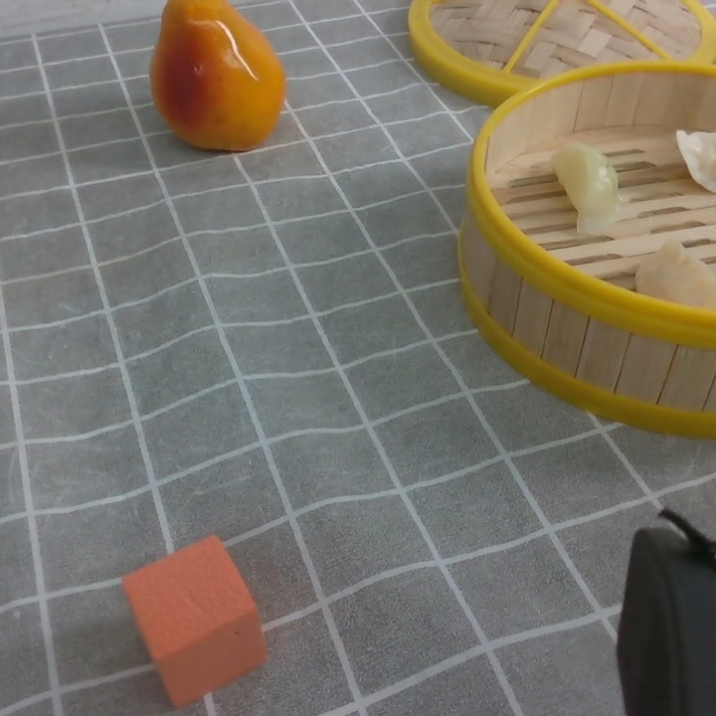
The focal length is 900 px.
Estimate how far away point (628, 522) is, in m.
0.359
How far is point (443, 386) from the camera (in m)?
0.412
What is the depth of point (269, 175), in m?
0.533
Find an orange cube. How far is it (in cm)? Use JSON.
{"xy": [189, 598], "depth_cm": 29.5}
